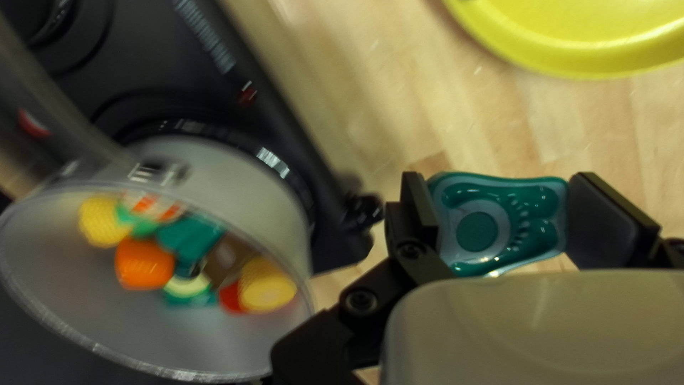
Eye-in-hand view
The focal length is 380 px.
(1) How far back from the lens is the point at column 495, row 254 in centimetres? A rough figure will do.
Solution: Roughly 15cm.
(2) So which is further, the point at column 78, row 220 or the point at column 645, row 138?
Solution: The point at column 645, row 138.
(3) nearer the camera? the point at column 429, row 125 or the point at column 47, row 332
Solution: The point at column 429, row 125.
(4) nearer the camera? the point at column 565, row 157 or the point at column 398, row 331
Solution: The point at column 398, row 331.
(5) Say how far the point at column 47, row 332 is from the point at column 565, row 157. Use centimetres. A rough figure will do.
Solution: Roughly 60cm.
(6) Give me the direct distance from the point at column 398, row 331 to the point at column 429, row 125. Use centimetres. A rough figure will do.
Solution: Roughly 26cm.
